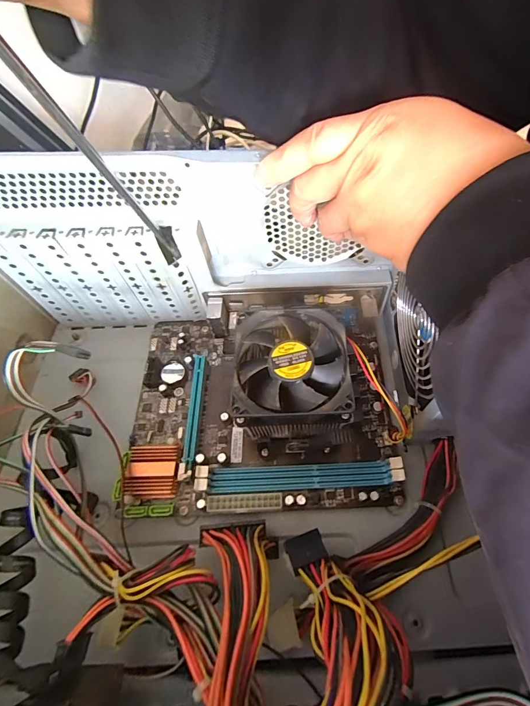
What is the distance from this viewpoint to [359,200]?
0.557ft

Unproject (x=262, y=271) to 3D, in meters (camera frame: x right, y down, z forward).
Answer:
(0.001, -0.073, 0.304)

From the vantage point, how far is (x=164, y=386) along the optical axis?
0.990ft

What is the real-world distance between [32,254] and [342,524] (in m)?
0.298

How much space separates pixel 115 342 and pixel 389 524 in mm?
286

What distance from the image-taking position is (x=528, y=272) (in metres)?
0.090

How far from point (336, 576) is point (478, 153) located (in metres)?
0.223

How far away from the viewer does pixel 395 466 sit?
0.805 feet

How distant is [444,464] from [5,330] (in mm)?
360

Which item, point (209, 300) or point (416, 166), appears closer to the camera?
point (416, 166)

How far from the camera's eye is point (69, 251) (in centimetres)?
26.8

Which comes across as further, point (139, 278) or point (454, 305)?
point (139, 278)

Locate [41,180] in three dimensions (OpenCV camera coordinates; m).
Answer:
(-0.140, -0.112, 0.236)

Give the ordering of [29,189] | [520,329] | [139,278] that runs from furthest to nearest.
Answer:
[139,278] → [29,189] → [520,329]

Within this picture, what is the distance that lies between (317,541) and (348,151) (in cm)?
22.4

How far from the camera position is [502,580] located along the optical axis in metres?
0.085

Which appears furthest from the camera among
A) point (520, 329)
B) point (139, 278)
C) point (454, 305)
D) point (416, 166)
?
point (139, 278)

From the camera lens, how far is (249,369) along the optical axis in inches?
9.57

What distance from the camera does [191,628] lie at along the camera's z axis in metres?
0.195

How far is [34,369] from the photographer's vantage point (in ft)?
1.120

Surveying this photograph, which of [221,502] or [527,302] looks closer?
[527,302]

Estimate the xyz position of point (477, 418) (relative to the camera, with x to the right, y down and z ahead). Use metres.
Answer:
(0.059, 0.018, 0.091)

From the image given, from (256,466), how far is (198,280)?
15.5 centimetres
